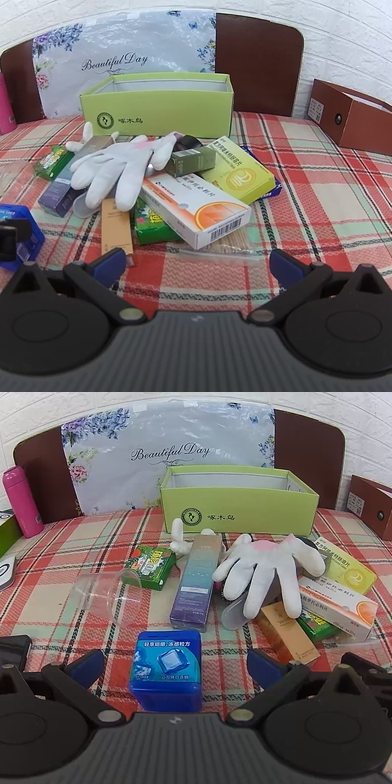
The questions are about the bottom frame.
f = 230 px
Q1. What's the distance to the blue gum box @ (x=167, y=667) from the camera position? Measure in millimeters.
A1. approx. 158 millimeters

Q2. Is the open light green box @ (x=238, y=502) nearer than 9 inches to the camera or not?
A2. no

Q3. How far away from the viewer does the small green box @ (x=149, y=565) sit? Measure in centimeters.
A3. approx. 30.1 centimeters

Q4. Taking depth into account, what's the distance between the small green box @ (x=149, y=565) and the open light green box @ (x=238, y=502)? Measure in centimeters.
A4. approx. 18.4 centimeters

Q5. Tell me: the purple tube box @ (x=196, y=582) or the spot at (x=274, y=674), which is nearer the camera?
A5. the spot at (x=274, y=674)

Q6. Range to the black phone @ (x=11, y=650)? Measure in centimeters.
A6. approx. 20.7 centimeters

